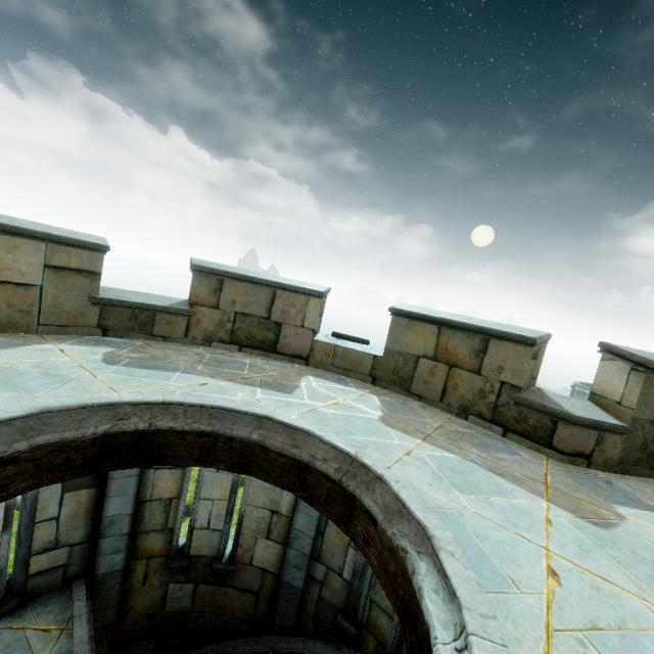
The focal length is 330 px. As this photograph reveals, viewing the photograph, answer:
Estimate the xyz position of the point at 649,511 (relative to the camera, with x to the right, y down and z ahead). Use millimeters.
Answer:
(3199, 1830, 3244)

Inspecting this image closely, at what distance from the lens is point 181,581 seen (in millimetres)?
6578

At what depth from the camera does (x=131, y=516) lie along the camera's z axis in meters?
5.89

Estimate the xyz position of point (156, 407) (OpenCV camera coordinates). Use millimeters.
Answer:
(-1675, 790, 3219)

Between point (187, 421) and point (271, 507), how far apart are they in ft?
13.7

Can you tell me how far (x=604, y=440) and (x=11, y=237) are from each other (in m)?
7.90

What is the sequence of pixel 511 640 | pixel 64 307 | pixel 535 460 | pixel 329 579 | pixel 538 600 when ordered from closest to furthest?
pixel 511 640 < pixel 538 600 < pixel 535 460 < pixel 64 307 < pixel 329 579

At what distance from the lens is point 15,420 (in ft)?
8.09

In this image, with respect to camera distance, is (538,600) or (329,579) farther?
(329,579)

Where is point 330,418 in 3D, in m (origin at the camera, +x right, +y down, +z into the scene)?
(0.04, 1.08, 3.87)

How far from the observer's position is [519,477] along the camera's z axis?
3.37 m

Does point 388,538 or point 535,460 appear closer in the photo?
point 388,538

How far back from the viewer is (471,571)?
1877mm

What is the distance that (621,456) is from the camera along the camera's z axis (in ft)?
13.2

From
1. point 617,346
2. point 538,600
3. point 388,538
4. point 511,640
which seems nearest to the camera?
point 511,640

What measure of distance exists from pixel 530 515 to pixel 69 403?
399 cm

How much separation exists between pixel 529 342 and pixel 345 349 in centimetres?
288

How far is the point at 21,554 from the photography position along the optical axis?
5.12 meters

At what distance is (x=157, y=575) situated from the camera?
21.1 ft

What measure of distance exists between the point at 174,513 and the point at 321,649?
3.70 m

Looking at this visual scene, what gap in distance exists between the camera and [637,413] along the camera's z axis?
3.98 m

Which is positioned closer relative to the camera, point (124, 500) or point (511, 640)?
point (511, 640)

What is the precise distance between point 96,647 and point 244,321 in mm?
6615
